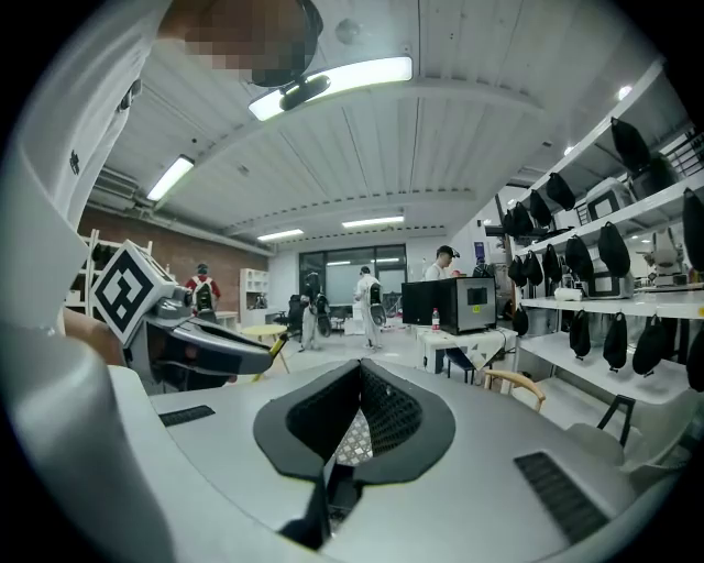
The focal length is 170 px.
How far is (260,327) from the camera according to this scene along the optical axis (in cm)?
208.1

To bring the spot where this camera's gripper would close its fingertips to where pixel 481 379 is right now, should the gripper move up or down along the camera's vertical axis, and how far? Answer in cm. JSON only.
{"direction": "down", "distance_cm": 110.7}

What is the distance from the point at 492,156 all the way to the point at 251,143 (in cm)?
313.7

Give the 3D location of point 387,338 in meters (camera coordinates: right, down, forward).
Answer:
(0.728, 1.375, 3.786)

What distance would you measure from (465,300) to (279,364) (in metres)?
2.724

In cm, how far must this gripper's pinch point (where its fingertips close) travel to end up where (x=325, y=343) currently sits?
385.1

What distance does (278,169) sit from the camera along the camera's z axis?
2.027 m

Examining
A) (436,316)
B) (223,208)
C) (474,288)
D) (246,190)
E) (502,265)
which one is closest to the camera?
(474,288)

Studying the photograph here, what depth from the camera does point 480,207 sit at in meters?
2.606

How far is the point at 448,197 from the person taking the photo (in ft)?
8.414

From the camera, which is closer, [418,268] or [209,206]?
[209,206]

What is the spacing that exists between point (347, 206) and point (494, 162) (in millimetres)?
2520

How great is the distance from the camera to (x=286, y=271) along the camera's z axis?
4.949 m

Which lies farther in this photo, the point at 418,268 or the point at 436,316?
the point at 418,268

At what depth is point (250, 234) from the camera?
4.174 meters

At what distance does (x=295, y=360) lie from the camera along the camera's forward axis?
2654 mm

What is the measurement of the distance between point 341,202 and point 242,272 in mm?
3452

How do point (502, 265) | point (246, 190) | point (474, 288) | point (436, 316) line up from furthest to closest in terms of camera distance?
1. point (502, 265)
2. point (246, 190)
3. point (436, 316)
4. point (474, 288)

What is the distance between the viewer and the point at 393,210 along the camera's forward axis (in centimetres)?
343.5

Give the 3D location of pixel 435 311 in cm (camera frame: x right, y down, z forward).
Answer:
(68.7, 27.8, 137.4)

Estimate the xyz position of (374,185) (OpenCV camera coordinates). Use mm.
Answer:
(291, -1579, 2536)

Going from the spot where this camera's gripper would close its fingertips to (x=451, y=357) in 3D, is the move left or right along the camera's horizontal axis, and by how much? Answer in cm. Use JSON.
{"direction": "right", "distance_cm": 97.0}

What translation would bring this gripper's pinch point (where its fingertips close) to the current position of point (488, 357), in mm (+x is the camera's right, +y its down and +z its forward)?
(1039, 556, 923)

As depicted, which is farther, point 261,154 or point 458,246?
point 458,246

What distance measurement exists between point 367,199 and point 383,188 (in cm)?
35.3

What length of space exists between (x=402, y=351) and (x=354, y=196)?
2983 mm

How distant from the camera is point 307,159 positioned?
6.290 ft
